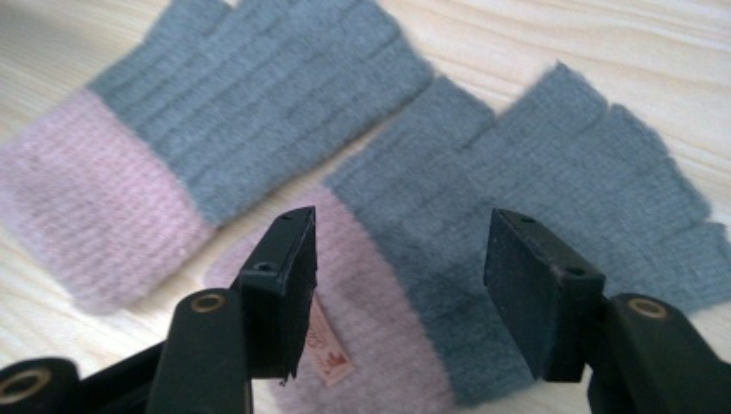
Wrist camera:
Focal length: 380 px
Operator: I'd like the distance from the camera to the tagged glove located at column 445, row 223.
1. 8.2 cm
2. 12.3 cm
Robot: 2
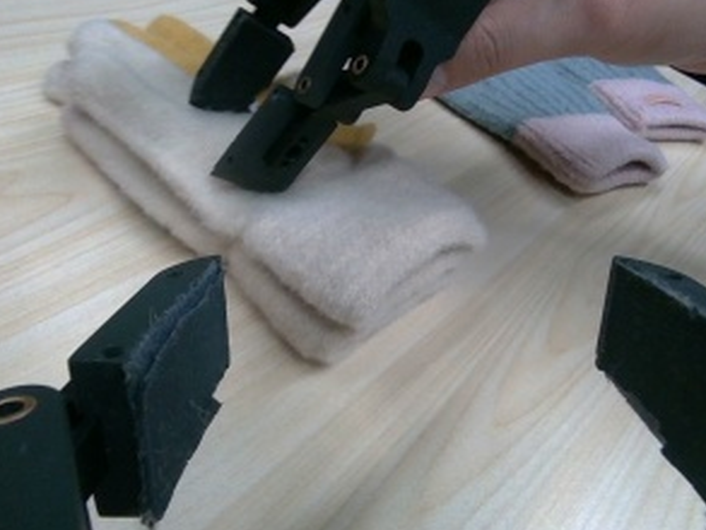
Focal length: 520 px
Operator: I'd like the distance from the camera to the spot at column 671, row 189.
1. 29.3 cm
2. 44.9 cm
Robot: 1
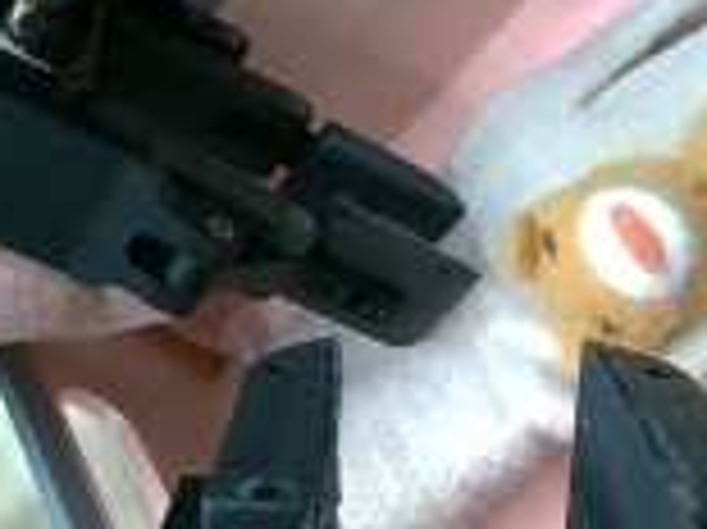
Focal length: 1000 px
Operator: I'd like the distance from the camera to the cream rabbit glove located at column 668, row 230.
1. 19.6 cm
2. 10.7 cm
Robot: 1
